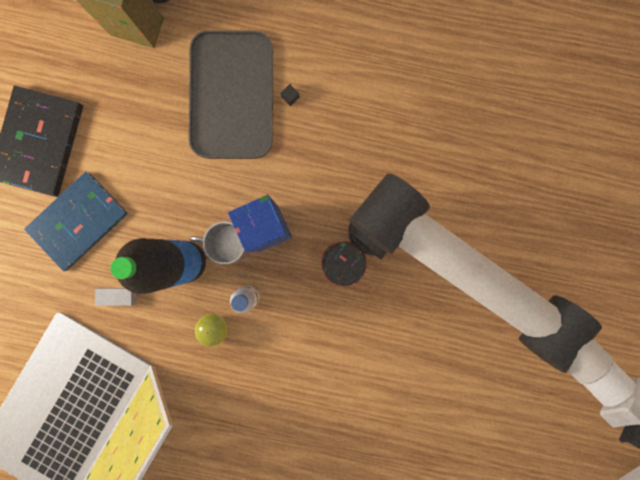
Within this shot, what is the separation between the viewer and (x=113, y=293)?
92.6 cm

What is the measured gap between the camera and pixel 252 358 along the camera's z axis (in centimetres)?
95.0

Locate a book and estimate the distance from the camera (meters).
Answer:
[75,221], 0.939 meters

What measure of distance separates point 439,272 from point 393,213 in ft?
0.38

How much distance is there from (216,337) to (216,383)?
0.390 ft

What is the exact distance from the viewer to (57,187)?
941mm

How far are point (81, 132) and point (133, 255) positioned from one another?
0.44 metres

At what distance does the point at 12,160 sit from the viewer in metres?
0.93

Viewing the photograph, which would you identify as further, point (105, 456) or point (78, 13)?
point (78, 13)

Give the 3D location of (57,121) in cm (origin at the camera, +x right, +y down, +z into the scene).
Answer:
(-53.3, -24.1, 93.4)

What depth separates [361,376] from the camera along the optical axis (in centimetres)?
95.1

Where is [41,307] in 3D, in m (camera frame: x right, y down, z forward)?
(-0.575, 0.139, 0.950)

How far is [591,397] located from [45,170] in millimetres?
1212

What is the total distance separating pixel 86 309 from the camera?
3.117 ft

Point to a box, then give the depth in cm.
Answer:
(259, 224), 74.7 cm

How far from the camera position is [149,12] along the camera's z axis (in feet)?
2.94

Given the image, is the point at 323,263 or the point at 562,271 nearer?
the point at 323,263

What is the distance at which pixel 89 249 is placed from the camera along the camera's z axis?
95.0 cm
